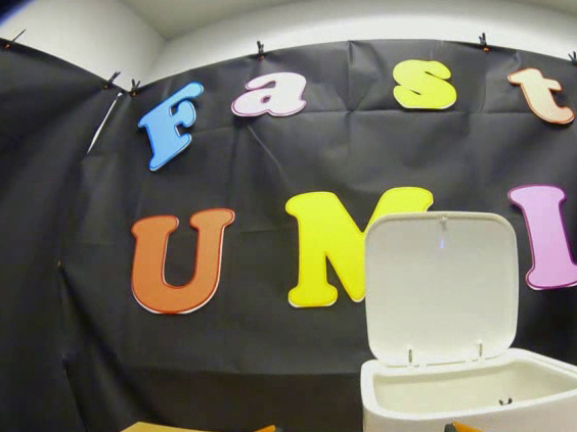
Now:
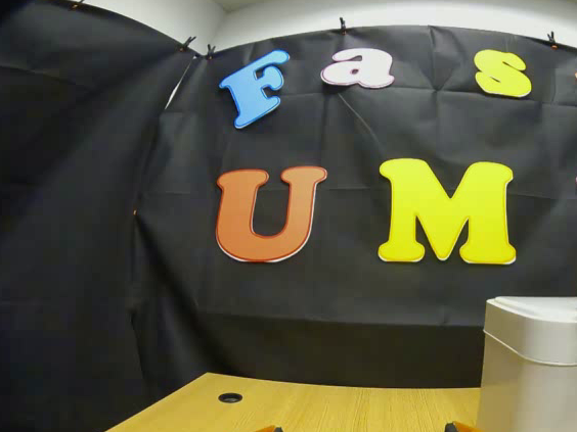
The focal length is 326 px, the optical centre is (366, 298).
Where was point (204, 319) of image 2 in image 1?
[127, 371]
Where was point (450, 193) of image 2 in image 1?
[362, 226]
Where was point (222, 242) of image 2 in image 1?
[137, 294]
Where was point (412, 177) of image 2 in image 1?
[320, 212]
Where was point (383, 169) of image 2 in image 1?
[289, 206]
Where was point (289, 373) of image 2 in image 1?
[211, 425]
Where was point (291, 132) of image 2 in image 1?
[201, 171]
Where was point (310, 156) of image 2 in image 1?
[219, 197]
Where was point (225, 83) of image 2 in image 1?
[143, 121]
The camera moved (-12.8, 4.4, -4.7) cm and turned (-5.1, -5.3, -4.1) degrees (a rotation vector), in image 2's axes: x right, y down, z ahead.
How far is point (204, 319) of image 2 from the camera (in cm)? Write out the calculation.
In image 1: (127, 371)
Lens distortion: too large to triangulate
Estimated depth ≈ 71.9 cm
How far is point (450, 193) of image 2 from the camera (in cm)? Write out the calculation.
In image 1: (362, 226)
Lens distortion: too large to triangulate
Estimated depth ≈ 73.0 cm
